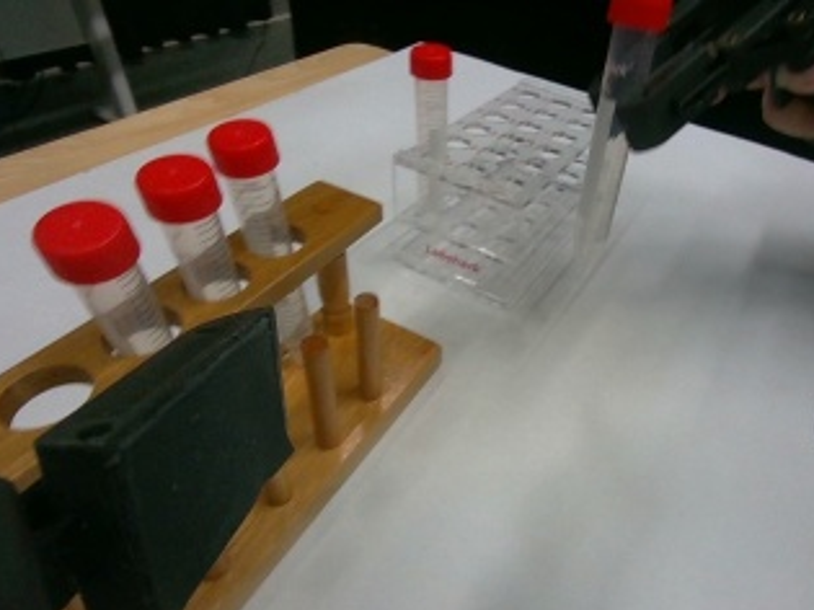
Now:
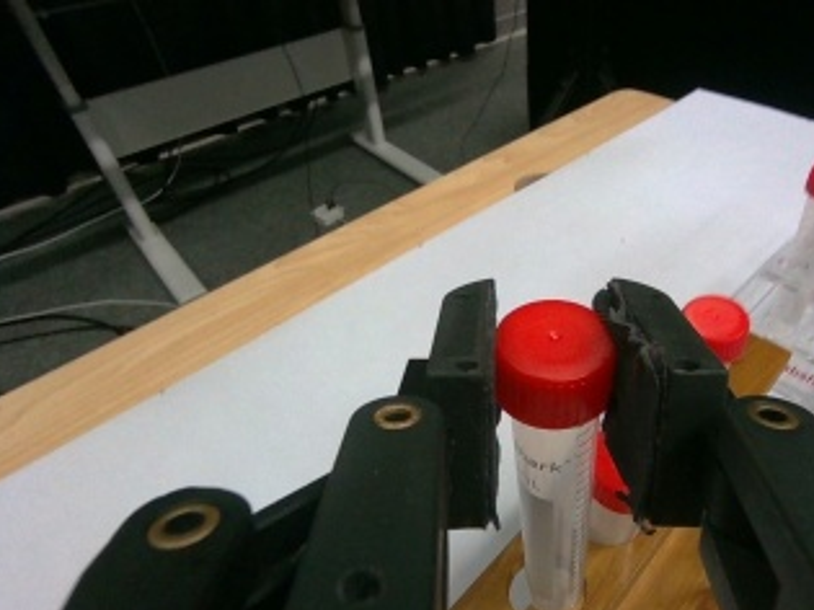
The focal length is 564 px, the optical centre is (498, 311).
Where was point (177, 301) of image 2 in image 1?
out of view
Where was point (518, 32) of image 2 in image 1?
[297, 12]
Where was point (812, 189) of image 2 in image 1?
[415, 71]
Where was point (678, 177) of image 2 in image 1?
[384, 112]
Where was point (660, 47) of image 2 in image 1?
[423, 25]
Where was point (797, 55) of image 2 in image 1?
[537, 35]
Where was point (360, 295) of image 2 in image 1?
out of view
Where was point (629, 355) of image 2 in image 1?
on the gripper
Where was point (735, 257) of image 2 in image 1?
hidden
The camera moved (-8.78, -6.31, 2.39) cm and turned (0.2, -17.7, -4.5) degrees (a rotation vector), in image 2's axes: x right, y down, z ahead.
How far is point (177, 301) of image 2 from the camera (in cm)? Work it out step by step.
In image 1: out of view, so can't triangulate
Depth by eye ≈ 136.0 cm
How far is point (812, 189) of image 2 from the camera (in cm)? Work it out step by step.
In image 1: (415, 71)
Lens distortion: small
Without the rotation = (415, 71) rotated by (-0.2, 17.7, 4.5) degrees = (610, 73)
Shift in x = 610 - 812 = -202 px
Pixels from centre = 610 - 498 = 112 px
Depth = (focal length × move right - pixels from centre × move ahead) / shift = (564 × (-8.78) - 112 × 2.39) / (-202) = (-4951.92 - 267.68) / (-202) = -5219.6 / (-202) = 25.8 cm
